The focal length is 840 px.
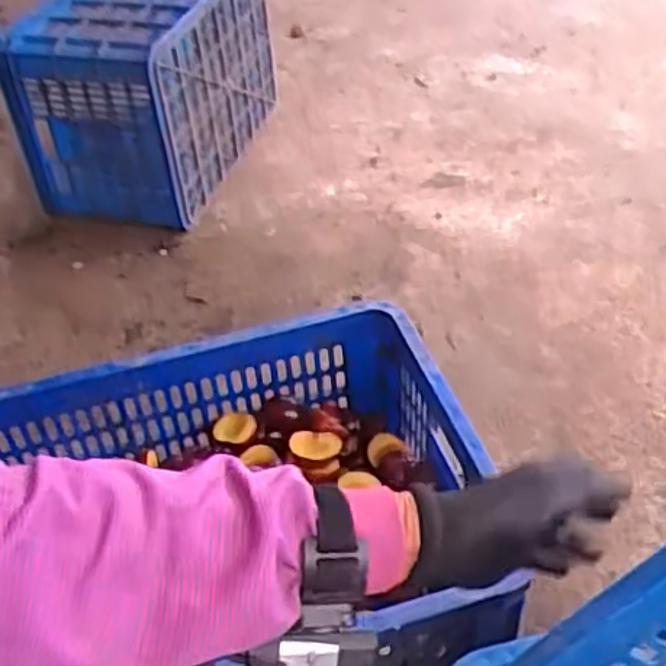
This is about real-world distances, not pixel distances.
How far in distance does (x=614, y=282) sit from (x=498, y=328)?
0.727 feet

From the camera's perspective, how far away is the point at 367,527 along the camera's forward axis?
449 millimetres

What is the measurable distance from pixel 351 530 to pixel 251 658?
85 millimetres

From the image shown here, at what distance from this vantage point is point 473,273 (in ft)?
4.719

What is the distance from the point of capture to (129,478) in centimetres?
39.5

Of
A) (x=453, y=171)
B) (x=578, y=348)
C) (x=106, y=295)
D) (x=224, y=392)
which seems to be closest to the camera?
(x=224, y=392)

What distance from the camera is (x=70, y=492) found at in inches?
14.75

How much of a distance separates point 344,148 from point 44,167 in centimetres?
63.3

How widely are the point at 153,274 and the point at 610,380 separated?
0.802 m

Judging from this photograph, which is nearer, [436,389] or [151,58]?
[436,389]

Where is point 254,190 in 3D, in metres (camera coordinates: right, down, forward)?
(-0.164, -0.298, 1.752)

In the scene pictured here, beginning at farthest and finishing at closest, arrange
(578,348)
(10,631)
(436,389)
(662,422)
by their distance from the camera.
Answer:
(578,348)
(662,422)
(436,389)
(10,631)

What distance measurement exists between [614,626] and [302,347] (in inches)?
19.96

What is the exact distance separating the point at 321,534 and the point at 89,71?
1.201 m

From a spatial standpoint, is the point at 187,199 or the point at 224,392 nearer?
the point at 224,392

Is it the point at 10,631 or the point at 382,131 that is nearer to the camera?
the point at 10,631

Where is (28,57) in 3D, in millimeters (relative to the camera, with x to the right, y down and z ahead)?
(-525, -476, 1440)

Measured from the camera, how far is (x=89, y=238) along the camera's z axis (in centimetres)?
158.1

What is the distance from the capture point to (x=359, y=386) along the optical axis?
38.17 inches

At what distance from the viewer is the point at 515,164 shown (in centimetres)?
170.8

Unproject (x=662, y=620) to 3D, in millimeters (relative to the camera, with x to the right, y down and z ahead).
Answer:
(181, 157, 462)

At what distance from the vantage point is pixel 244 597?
15.92 inches

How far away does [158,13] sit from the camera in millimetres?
1586
